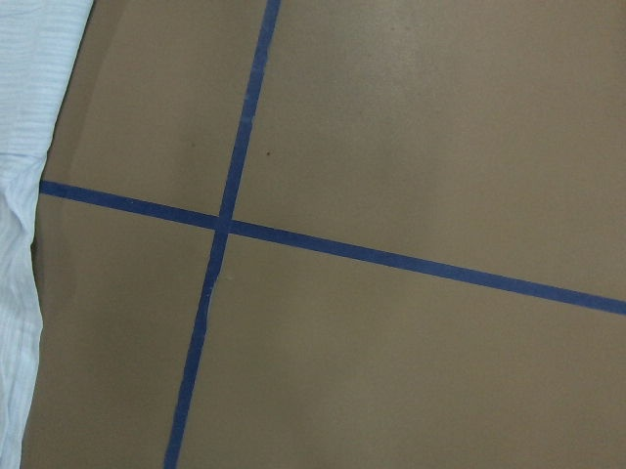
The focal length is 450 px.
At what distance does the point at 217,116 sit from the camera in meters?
0.33

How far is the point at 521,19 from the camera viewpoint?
1.105ft

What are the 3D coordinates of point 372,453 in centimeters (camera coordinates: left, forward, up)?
(-4.2, 32.5, -15.9)

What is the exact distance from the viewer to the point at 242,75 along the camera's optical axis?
12.93 inches

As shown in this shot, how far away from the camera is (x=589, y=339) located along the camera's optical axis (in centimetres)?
33.3

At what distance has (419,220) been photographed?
13.00 inches

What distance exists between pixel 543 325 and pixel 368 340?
13.0 centimetres

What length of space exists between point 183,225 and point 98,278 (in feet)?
0.23

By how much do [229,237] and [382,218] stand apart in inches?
4.41

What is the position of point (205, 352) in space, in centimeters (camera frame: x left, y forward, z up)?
(7.7, 32.2, -8.5)

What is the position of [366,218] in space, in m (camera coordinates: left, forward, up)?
(-0.038, 0.329, 0.011)

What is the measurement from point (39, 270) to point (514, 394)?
0.35m

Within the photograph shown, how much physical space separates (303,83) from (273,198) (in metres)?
0.09

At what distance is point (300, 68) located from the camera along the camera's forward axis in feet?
1.08

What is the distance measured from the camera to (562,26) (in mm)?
338

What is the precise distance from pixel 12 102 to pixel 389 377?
0.33 metres

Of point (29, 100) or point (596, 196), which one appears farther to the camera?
point (596, 196)

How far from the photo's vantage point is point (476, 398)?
0.33 m

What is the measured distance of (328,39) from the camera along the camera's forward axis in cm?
33.1
